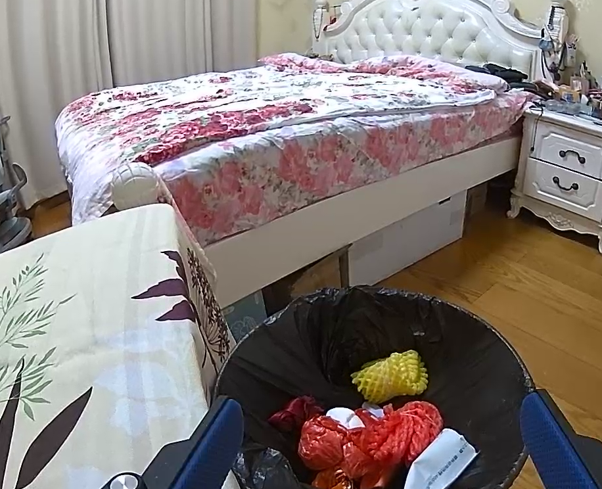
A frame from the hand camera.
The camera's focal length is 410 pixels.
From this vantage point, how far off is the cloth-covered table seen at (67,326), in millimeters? 303mm
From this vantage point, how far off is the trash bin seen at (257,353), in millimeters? 373mm
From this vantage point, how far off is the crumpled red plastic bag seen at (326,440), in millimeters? 317mm
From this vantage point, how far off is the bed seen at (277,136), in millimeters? 897mm
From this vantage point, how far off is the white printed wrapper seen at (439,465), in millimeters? 257mm
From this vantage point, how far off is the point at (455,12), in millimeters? 1939mm
